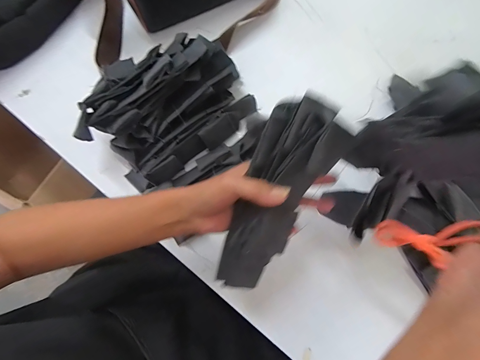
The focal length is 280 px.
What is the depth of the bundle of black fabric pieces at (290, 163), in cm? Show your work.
Endpoints: (331, 107), (218, 280)
Actual span: about 20.3 cm
Span in the image = sqrt((331 - 218)^2 + (280 - 107)^2) = 207 px
Depth = focal length * actual span / span in the image = 280 * 20.3 / 207 = 27.5 cm
